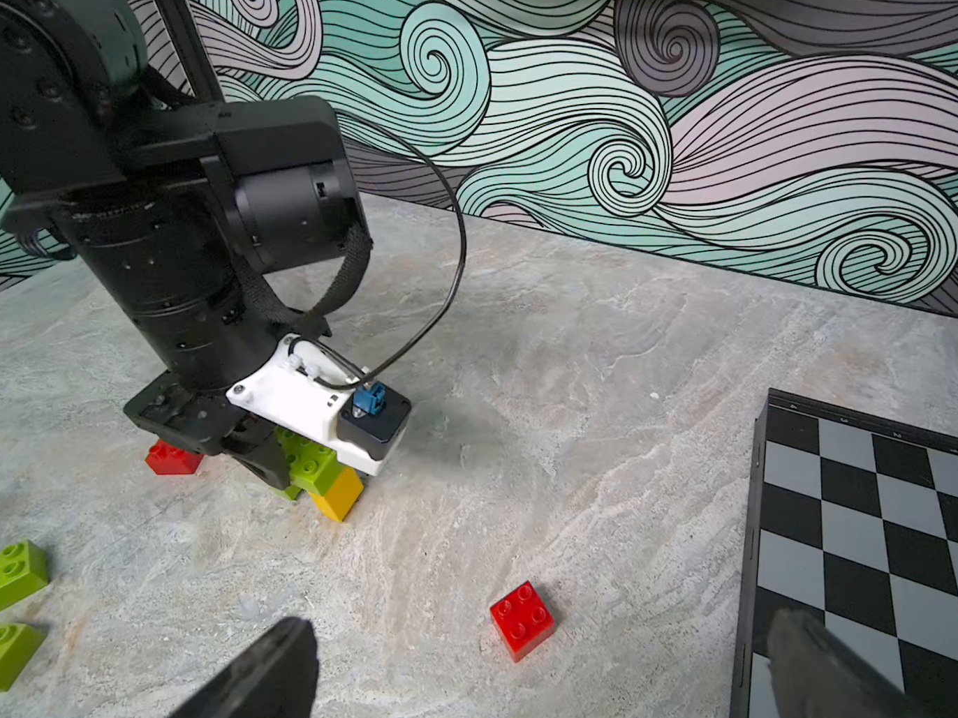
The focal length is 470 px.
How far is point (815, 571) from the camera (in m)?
0.31
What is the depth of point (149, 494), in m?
0.39
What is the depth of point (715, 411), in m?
0.45
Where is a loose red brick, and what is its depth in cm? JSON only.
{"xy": [522, 619], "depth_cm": 30.4}
